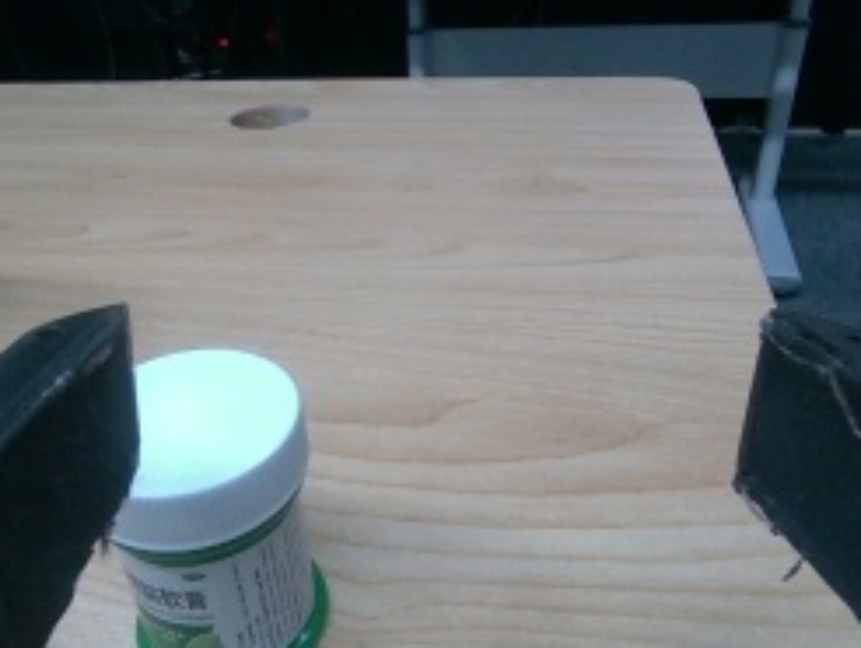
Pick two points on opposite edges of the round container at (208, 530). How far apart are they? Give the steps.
Physical span ≈ 3.1 cm
Opposite edges: (113, 539), (297, 514)
Span in the image = √((297 - 113)² + (539 - 514)²) = 186 px
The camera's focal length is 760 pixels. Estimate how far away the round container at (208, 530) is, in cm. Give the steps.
Distance from the camera = focal length × physical span / span in the image = 760 × 3.1 / 186 = 12.7 cm
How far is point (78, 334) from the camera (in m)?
0.088
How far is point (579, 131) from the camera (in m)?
0.400
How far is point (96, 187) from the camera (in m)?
0.382
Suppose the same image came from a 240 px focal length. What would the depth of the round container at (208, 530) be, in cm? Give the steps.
Distance from the camera = focal length × physical span / span in the image = 240 × 3.1 / 186 = 4.0 cm
